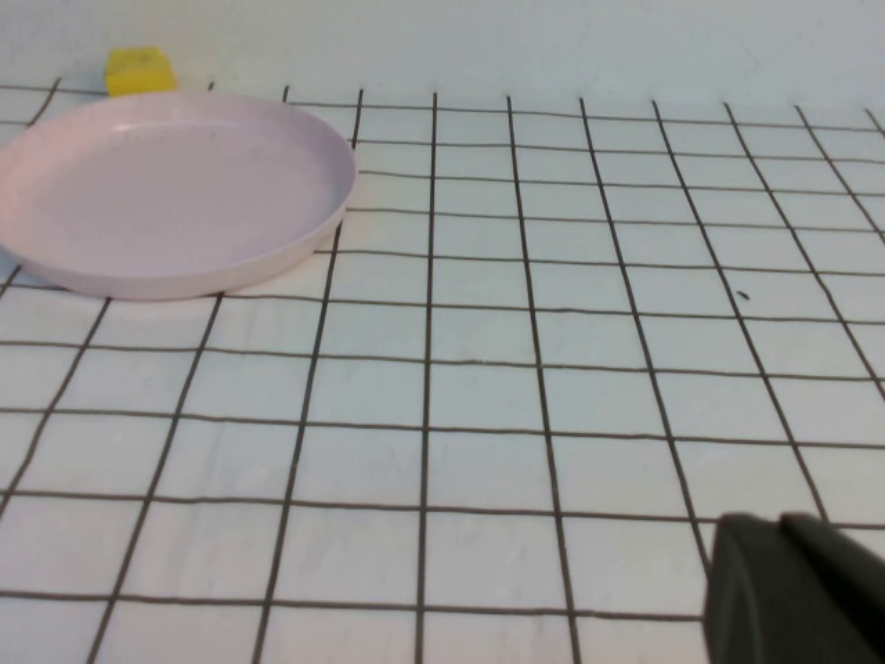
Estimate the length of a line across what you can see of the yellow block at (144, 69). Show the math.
Real span ~ 3.9 cm
Edge pixels: (106, 74), (170, 66)
Span in pixels = sqrt((170 - 106)**2 + (74 - 66)**2) = 64 px
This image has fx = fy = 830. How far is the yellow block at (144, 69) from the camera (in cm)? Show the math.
Distance = focal length * real span / span in pixels = 830 * 3.9 / 64 = 50.6 cm
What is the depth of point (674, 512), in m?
0.34
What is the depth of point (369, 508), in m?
0.34
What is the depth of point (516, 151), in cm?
55.0
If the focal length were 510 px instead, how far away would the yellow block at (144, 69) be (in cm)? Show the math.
Distance = focal length * real span / span in pixels = 510 * 3.9 / 64 = 31.1 cm
